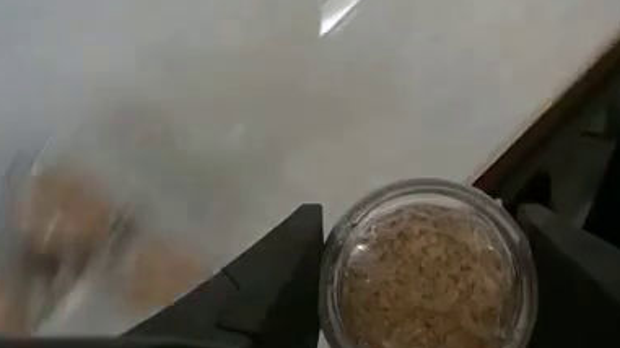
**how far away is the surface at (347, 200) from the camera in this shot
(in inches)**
Around 10.2 inches.

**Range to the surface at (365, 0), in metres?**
Around 0.234 metres.

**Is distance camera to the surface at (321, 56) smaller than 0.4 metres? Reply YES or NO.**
YES.

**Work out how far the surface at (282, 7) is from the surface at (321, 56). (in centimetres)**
Around 2.8 centimetres.

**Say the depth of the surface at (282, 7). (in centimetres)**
Around 23.3 centimetres.

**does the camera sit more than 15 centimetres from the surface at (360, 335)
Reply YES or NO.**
NO.

